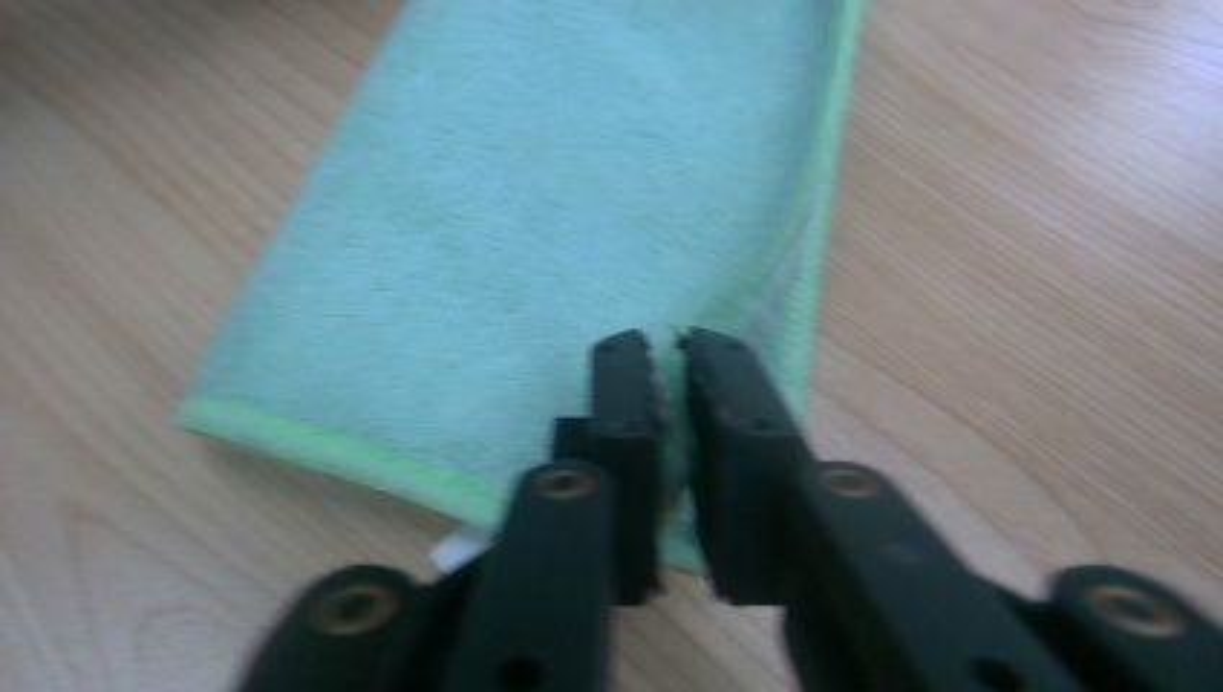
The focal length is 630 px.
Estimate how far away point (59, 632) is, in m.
0.121
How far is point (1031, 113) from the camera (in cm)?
16.6
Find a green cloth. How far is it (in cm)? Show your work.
Location: (549, 203)
Edge pixels: (298, 193), (816, 293)
Span in pixels = √((816 − 298)² + (293 − 193)²) = 528 px
Actual span ≈ 12.9 cm
Depth = focal length × actual span ÷ span in pixels = 630 × 12.9 ÷ 528 = 15.4 cm
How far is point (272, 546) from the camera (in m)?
0.128
